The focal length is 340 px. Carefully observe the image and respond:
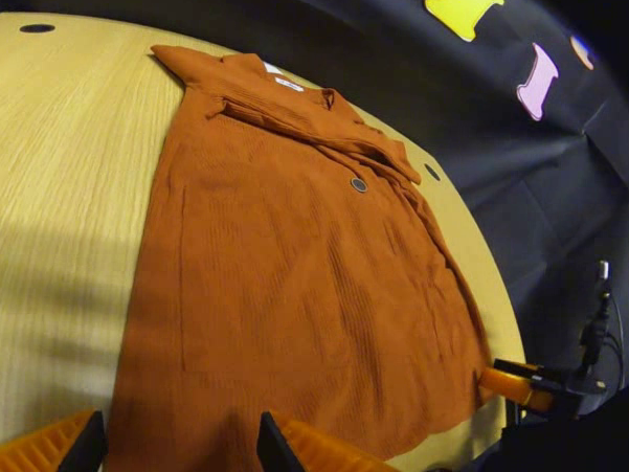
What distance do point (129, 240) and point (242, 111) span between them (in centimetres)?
22.2

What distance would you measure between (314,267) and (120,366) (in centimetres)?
16.5

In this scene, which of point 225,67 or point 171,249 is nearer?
point 171,249

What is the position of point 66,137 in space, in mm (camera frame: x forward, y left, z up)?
(189, 171, 94)

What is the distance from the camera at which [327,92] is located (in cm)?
60.1

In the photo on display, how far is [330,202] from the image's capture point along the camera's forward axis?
1.100 ft

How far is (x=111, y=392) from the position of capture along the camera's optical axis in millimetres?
115

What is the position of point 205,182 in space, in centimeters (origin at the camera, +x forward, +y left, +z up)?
(24.1, 7.9, 4.7)

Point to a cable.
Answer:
(618, 347)

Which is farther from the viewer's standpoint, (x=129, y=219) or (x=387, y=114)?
(x=387, y=114)

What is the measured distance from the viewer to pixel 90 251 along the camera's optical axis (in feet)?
0.50

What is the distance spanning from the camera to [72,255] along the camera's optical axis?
0.14m

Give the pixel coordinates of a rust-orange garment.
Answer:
(298, 268)

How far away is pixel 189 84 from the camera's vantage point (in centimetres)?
32.6

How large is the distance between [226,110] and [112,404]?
322 millimetres

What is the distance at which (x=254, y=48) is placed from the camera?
0.56 metres

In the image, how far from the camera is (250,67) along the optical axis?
1.539 ft

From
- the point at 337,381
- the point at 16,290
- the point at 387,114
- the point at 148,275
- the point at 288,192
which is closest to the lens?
the point at 16,290

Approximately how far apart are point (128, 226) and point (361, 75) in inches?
25.87
